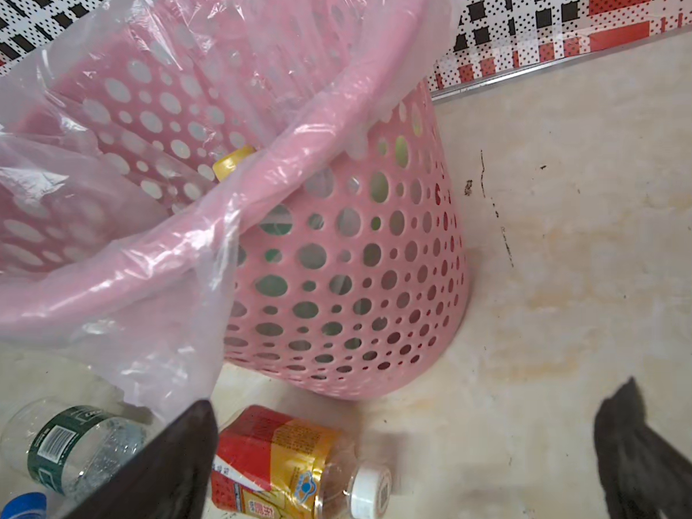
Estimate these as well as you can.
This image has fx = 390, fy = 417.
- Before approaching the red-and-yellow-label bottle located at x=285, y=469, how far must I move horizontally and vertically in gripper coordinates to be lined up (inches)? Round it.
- left by 3 in, then down by 7 in
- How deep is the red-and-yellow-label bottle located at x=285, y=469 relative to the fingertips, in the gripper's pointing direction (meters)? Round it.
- about 0.10 m
